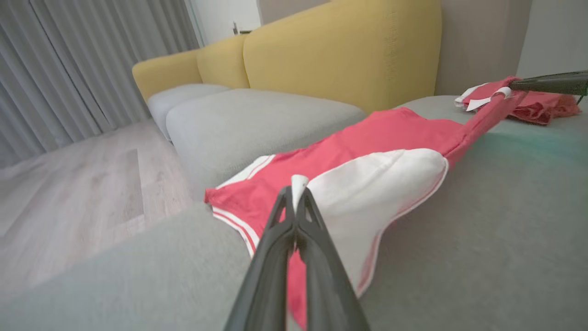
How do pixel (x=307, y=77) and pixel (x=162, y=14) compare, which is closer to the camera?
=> pixel (x=307, y=77)
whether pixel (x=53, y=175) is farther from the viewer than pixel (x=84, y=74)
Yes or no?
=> No
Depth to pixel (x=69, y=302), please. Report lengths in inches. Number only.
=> 9.0
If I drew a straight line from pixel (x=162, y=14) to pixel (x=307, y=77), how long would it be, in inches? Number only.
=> 115.5
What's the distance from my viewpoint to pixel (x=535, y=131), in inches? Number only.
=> 13.5
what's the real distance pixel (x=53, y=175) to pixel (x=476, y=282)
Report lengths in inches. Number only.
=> 104.3
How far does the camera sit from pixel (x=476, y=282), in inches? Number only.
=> 6.7
